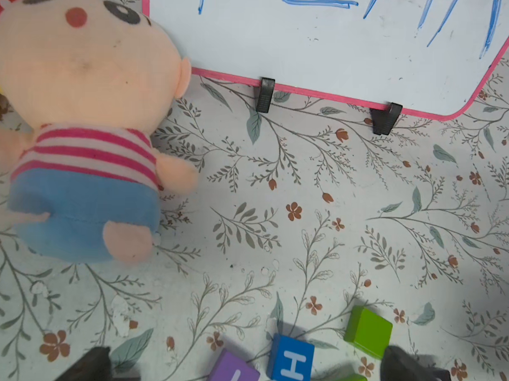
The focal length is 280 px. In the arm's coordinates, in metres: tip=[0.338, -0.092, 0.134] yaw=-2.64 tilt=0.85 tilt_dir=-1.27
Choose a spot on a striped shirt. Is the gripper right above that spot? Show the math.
Striped shirt: at (79, 132)
Where the gripper would land: (216, 335)
Error right in the picture: about -0.093 m
Error up in the picture: about 0.109 m
Picture right, in the arm's axes = (cos(yaw), sin(yaw)) = (cos(-2.64), sin(-2.64)) = (-0.877, -0.481)
Picture up, in the arm's axes = (-sin(yaw), cos(yaw)) = (0.481, -0.877)
Move = error right * picture right + error up * picture up = -0.093 * (-0.877, -0.481) + 0.109 * (0.481, -0.877) = (0.134, -0.051) m
Target = tip + move = (0.338, -0.092) + (0.134, -0.051) = (0.472, -0.143) m
Distance to move = sqrt(0.134^2 + (-0.051)^2) = 0.143 m
Lined up (within 0.02 m)? 0.143 >= 0.02, so no
